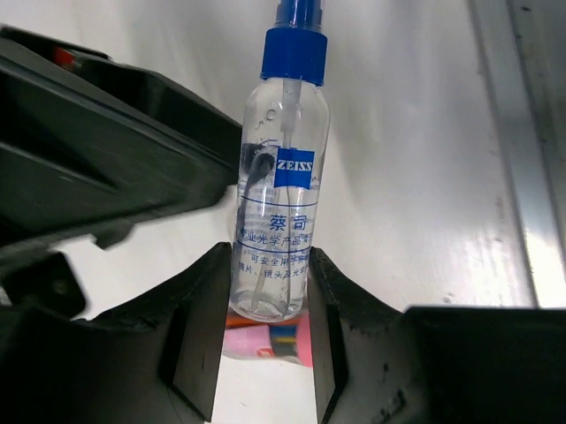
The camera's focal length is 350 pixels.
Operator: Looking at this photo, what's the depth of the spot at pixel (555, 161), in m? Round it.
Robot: 0.17
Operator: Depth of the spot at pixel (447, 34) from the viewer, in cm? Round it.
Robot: 19
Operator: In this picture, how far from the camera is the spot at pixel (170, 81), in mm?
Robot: 163
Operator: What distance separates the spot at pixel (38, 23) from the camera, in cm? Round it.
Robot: 41
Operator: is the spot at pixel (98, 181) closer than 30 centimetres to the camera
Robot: Yes
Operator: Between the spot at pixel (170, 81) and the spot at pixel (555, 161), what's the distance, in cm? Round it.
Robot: 20
